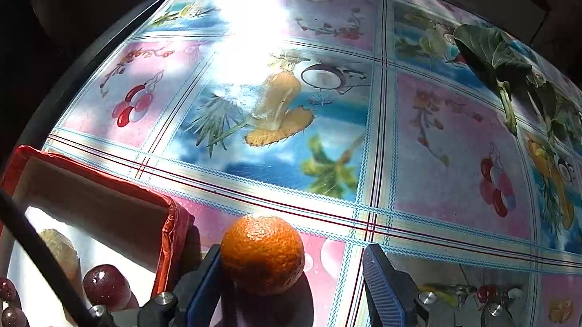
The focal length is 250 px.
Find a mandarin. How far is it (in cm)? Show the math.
Location: (263, 257)
Edges: (220, 255), (304, 256)
Size in the image = sqrt((304 - 220)^2 + (256 - 255)^2) = 84 px
Physical size ≈ 3.4 cm
Depth = focal length * physical size / size in the image = 250 * 3.4 / 84 = 10.1 cm
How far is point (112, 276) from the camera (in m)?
0.094
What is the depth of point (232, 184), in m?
0.141
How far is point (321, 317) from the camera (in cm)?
11.0
